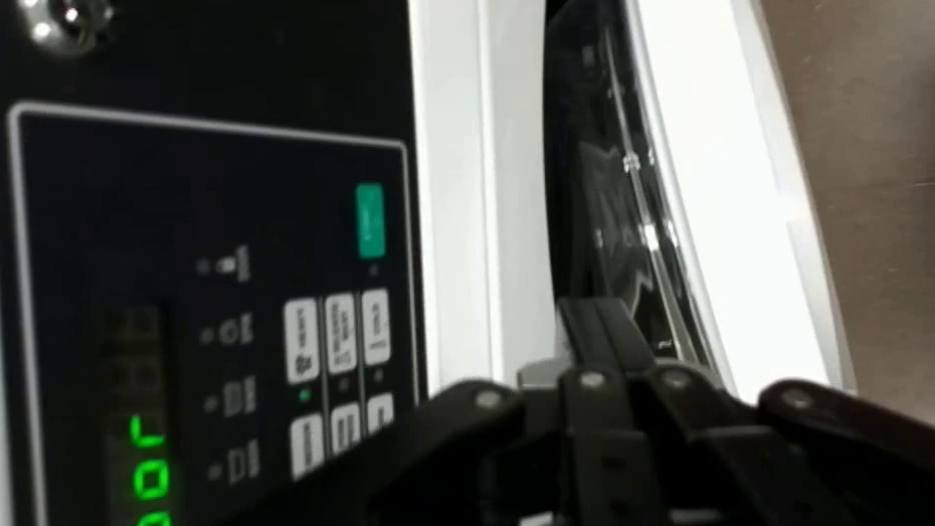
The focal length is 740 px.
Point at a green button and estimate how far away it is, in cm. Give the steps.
Position in the image: (371, 220)
Edge pixels: (370, 183), (370, 259)
Span in the image = 259 - 183 = 76 px
True span ≈ 2.4 cm
Distance from the camera = focal length · true span / span in the image = 740 · 2.4 / 76 = 23.4 cm
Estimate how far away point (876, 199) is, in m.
0.946
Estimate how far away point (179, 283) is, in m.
0.183
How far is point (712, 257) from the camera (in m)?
0.323
